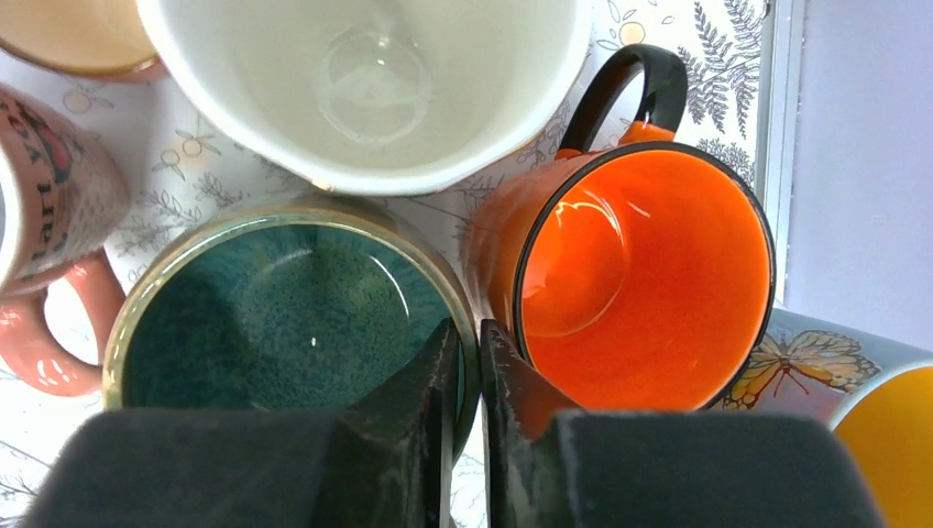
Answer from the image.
> Please estimate the fingertips' distance from the handle at (43, 363). No need to be exact.
115 mm
> What's the horizontal offset of the teal mug at (296, 297) from the tool tip in this view? No need to be exact.
left 57 mm
> Measure the sideways offset of the orange mug at (616, 248) from the jaws. No need to be exact.
right 68 mm
